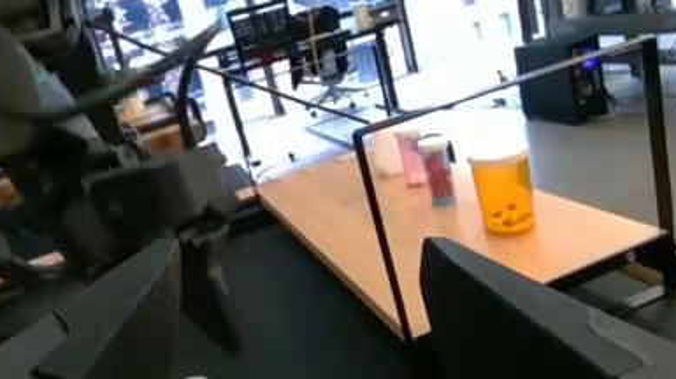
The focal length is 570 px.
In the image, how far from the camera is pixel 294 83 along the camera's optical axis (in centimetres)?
364.2

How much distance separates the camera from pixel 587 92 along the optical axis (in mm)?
3249

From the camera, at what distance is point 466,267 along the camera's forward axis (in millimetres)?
92

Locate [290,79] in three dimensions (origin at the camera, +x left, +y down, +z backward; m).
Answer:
(0.314, -0.705, -3.631)

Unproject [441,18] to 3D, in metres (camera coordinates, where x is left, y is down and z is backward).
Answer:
(-0.720, -1.220, -4.136)

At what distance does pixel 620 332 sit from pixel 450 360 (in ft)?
0.104

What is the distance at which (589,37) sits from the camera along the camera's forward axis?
3098 mm

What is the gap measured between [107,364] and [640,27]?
3.516 meters

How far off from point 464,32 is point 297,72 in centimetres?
134.2

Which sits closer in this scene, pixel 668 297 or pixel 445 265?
pixel 445 265

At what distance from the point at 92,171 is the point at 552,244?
1.032ft

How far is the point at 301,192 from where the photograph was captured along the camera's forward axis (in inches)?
26.36

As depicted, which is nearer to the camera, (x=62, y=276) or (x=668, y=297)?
(x=668, y=297)

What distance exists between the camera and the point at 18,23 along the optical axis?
0.288 meters

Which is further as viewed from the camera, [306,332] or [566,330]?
[306,332]

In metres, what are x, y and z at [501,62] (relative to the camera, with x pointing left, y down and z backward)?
(-1.081, -0.862, -3.983)

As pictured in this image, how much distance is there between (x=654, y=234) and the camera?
41.0 centimetres

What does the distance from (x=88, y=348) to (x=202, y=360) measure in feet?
1.397

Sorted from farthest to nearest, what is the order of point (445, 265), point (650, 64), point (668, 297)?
point (668, 297)
point (650, 64)
point (445, 265)

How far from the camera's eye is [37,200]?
11.23 inches

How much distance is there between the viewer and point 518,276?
9.1 cm

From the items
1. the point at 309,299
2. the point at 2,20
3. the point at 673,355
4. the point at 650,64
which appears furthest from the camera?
the point at 309,299

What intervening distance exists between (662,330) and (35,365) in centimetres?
41.0
